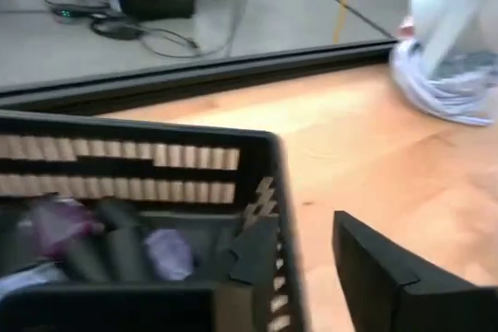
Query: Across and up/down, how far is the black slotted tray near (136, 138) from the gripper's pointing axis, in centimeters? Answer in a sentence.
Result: It's 7.4 centimeters left and 2.2 centimeters up in the gripper's frame.
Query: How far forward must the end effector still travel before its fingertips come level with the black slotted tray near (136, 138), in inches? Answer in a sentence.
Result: The black slotted tray near (136, 138) lies ahead of the gripper tips, along the gripper axis, by 1.4 inches.
